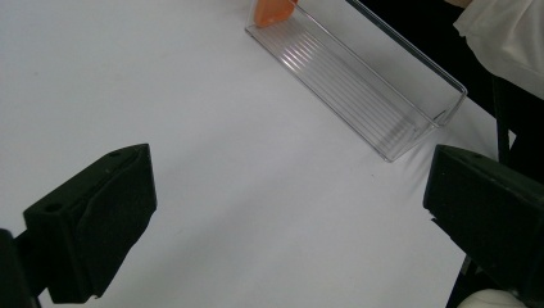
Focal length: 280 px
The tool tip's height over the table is 133 millimetres.
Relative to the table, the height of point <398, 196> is 0 millimetres.
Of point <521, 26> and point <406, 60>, point <521, 26> is higher.
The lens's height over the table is 221 millimetres.
